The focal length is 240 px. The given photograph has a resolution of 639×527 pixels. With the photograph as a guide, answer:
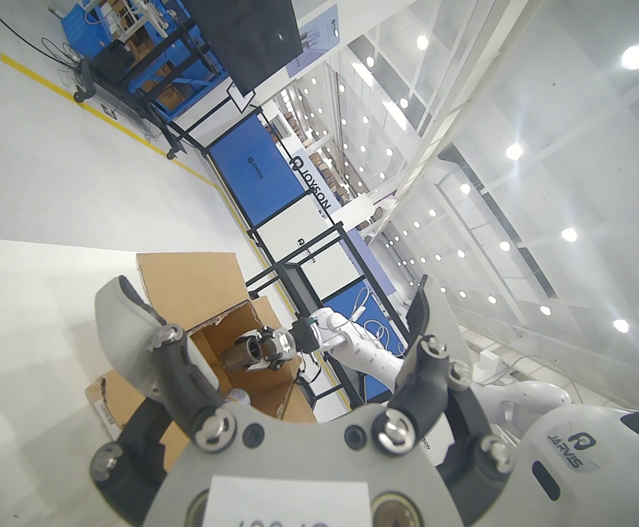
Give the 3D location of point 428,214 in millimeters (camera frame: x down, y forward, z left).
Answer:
(-1364, 6099, -3177)

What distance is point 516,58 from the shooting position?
319.1 cm

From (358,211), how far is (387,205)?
118.6 centimetres

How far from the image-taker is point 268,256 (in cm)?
325.4

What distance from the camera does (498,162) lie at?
4.24m

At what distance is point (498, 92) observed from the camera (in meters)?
3.71

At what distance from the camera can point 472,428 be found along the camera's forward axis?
0.07m

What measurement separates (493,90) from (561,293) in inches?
152.90

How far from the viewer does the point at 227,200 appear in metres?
3.41

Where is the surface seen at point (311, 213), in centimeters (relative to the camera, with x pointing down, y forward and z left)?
(-72.2, 321.3, -8.4)

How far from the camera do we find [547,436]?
0.34 metres

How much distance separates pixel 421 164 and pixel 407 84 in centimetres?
156.8

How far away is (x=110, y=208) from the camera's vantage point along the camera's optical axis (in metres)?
1.37

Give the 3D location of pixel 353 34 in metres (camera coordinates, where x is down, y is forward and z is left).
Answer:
(-3.129, 3.024, -0.639)

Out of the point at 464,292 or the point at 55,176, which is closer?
the point at 55,176

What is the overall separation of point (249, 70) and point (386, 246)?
207.82 inches

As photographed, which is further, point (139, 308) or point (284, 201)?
point (284, 201)

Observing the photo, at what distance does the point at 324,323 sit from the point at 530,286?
20.140 ft

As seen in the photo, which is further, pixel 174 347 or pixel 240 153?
pixel 240 153

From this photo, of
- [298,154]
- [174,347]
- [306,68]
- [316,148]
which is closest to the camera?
[174,347]

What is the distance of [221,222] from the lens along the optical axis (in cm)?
278.6

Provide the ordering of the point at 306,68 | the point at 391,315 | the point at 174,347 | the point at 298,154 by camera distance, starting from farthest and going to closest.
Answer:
the point at 298,154
the point at 306,68
the point at 391,315
the point at 174,347

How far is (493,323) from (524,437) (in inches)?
284.48
